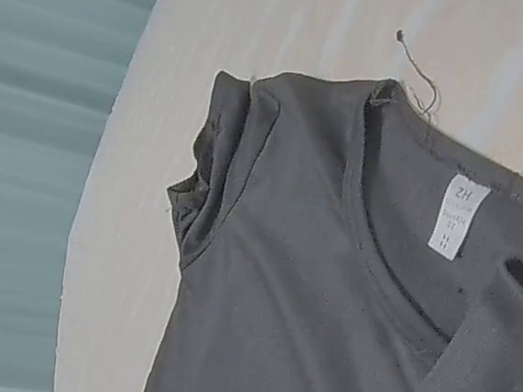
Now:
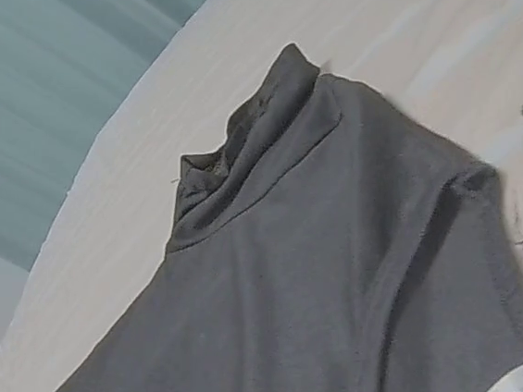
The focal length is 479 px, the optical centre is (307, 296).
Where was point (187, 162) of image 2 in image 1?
[172, 191]
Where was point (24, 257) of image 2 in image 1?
[39, 376]
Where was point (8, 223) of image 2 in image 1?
[13, 352]
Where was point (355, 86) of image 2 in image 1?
[282, 77]
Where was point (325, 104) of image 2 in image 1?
[264, 103]
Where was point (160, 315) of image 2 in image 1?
[196, 317]
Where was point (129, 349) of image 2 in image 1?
[178, 359]
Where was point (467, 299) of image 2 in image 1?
[408, 162]
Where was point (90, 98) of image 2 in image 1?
[48, 208]
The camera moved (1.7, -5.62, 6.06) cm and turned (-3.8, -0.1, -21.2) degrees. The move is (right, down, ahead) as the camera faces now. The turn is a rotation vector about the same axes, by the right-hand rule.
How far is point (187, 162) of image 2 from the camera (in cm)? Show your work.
In image 1: (172, 191)
Lens distortion: too large to triangulate
Estimated depth ~ 33.9 cm
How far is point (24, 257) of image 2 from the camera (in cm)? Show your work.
In image 1: (39, 376)
Lens distortion: too large to triangulate
Estimated depth ~ 236.4 cm
